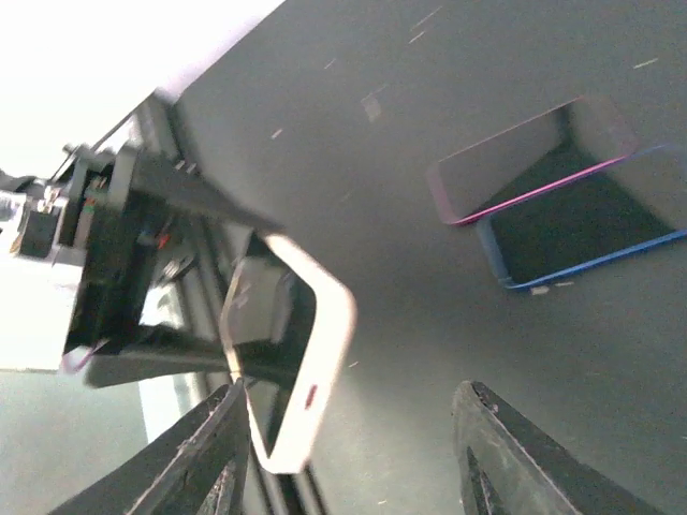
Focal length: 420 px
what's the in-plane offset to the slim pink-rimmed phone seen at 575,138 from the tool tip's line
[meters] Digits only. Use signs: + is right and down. 0.187, -0.011
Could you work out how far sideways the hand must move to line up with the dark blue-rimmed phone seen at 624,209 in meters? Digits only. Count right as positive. 0.201
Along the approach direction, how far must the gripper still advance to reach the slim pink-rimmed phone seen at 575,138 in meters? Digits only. 0.285
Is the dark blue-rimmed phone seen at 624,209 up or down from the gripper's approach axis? down
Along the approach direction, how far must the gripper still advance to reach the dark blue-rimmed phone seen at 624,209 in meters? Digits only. 0.221
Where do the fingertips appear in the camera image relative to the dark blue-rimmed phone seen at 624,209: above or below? below
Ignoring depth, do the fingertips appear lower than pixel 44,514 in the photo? no
